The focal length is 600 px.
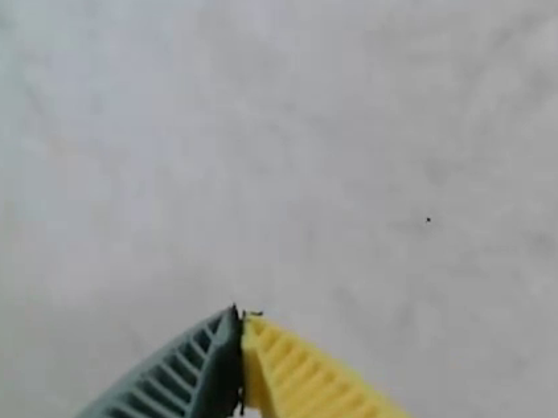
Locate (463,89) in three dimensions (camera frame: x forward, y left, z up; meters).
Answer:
(0.155, -0.048, 0.031)

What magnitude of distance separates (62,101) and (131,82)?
0.019m

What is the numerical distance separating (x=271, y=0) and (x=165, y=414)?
0.374 feet

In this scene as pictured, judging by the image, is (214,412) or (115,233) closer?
(214,412)

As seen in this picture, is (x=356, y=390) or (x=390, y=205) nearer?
(x=356, y=390)

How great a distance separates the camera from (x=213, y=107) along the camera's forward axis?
15.8cm

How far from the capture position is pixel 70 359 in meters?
0.145

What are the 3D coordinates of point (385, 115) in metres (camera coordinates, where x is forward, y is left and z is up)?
(0.155, -0.028, 0.024)

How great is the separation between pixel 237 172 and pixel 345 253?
35 mm

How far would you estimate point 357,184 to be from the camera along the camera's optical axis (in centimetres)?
15.1

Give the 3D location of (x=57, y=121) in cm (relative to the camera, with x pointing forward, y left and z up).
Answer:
(16.0, 5.9, 2.3)

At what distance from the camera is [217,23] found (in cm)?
16.4

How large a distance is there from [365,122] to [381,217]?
1.00 inches

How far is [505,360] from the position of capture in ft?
0.455

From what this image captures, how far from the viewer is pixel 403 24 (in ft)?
0.526

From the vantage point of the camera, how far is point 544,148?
0.150 meters

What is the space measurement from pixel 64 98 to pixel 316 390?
0.345 feet

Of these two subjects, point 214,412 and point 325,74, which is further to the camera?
point 325,74

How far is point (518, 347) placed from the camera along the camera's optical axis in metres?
0.139

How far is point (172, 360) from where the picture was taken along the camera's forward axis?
114 mm
